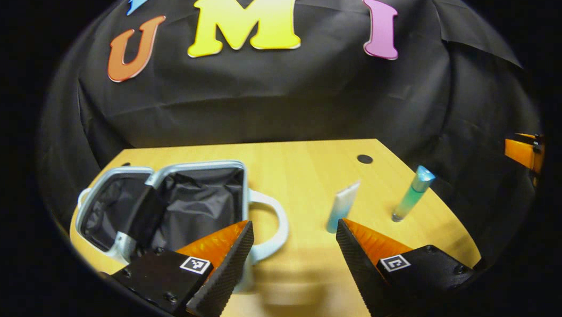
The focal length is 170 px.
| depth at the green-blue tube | 22.6 cm |
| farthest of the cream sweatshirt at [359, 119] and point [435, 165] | no cream sweatshirt in this image |
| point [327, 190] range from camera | 37.2 cm |
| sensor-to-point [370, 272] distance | 5.9 cm |
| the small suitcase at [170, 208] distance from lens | 29.7 cm |
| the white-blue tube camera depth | 22.6 cm |
